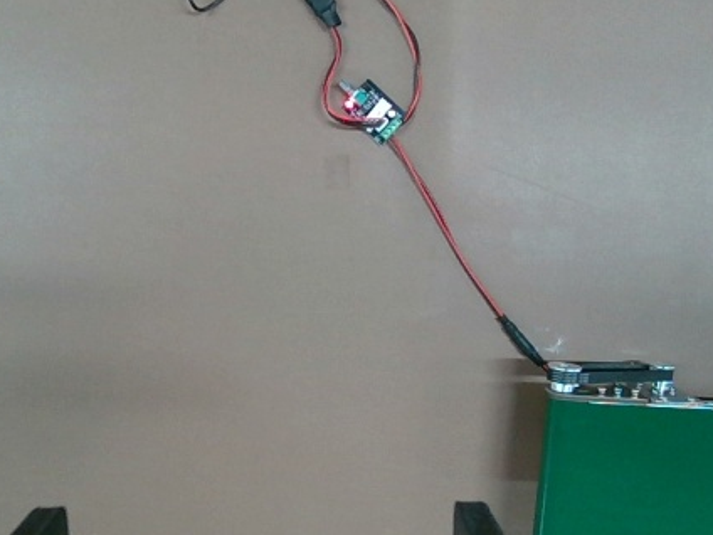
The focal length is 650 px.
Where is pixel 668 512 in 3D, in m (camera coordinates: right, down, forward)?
(0.265, 0.209, 0.573)

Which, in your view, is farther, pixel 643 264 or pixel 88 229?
pixel 643 264

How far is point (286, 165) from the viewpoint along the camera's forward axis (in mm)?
583

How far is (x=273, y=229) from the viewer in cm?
58.7

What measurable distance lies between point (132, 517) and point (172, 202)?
299 mm

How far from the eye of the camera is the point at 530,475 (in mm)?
633

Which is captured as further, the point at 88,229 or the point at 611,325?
the point at 611,325

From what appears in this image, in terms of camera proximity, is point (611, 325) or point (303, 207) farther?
point (611, 325)

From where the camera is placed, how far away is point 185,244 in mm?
580

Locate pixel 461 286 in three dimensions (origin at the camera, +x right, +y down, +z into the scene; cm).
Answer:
(9.6, 1.8, 60.9)

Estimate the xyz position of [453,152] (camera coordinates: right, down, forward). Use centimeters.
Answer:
(8.6, -10.4, 59.7)

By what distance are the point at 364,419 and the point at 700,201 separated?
1.217 ft

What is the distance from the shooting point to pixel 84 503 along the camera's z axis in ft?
1.94

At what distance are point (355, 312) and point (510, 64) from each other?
0.858 ft

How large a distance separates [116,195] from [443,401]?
354 mm

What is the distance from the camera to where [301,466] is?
61.0 centimetres

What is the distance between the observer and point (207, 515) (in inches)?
23.82

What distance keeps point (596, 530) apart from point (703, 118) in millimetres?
381

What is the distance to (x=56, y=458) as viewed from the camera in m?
0.59

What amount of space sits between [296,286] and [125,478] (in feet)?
0.80

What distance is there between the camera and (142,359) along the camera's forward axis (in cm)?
58.5
